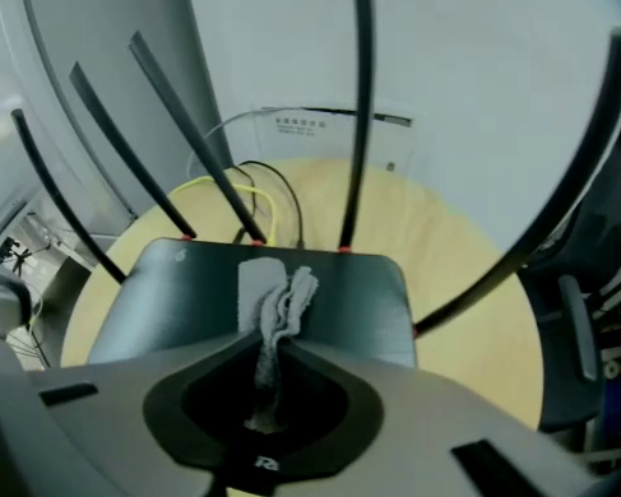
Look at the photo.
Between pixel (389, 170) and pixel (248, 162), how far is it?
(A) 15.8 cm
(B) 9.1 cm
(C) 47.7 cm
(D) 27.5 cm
(D)
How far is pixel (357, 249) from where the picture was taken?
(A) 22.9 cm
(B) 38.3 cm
(A)
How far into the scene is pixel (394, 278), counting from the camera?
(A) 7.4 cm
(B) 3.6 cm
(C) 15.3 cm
(C)
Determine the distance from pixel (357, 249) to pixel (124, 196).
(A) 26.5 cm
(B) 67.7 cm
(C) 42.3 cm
(C)
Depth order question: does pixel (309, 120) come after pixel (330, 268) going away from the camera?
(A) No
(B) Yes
(B)
